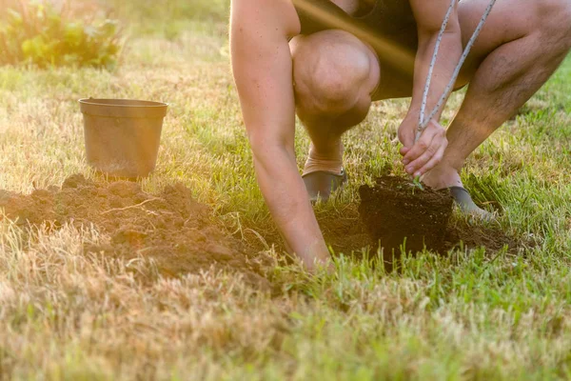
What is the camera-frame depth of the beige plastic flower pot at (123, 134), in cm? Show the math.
Opposite edges: (80, 107), (167, 107)
Real span across the line of sight ≈ 17.2 cm
Span in the image = 167 − 80 = 87 px
Focal length ≈ 1640 px
Depth = focal length × real span ÷ span in the image = 1640 × 17.2 ÷ 87 = 324.2 cm
